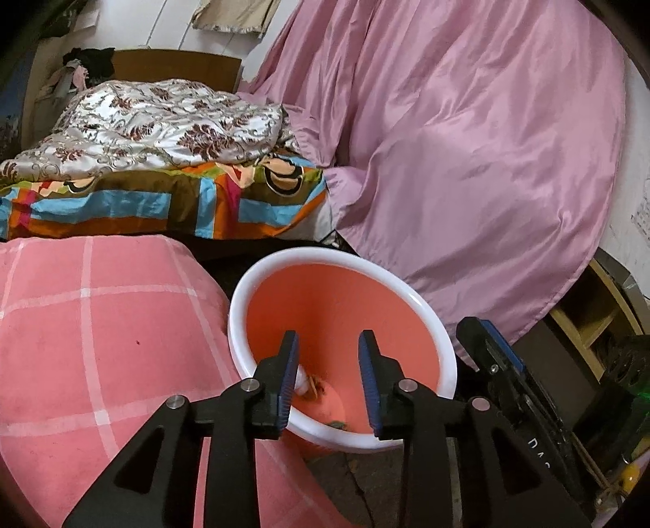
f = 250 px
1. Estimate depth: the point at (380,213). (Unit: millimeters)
601 millimeters
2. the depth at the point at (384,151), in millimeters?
549 millimeters
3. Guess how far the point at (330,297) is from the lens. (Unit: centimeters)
38.8 centimeters
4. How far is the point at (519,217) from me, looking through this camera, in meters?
0.356 meters
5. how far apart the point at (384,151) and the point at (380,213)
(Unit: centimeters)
15.8 centimeters
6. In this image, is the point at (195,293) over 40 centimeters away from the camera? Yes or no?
no
